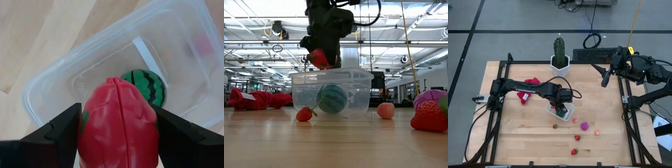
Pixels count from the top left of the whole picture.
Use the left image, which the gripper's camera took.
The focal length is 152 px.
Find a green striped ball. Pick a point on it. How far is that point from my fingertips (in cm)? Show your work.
Where the fingertips would meet: at (116, 111), depth ≈ 11.0 cm
Green striped ball: at (146, 86), depth ≈ 16.0 cm
Forward = object depth − fingertip depth = 16.0 − 11.0 = 5.0 cm
Right of the fingertips ≈ 3.6 cm
Down from the fingertips ≈ -1.8 cm
Distance = √(forward² + right² + down²) = √(5.0² + 3.6² + (-1.8)²) = 6.4 cm
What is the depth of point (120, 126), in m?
0.08
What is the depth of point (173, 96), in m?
0.22
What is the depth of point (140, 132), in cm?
7.8
